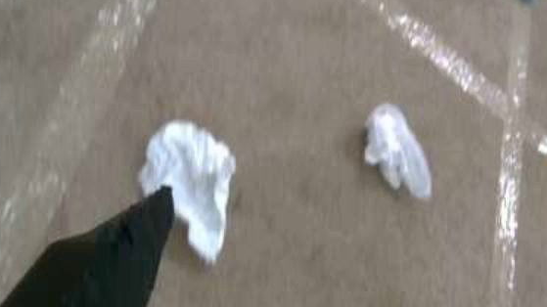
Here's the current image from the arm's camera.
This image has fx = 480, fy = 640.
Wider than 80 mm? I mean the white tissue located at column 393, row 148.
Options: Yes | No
No
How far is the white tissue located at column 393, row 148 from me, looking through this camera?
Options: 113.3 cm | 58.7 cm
58.7 cm
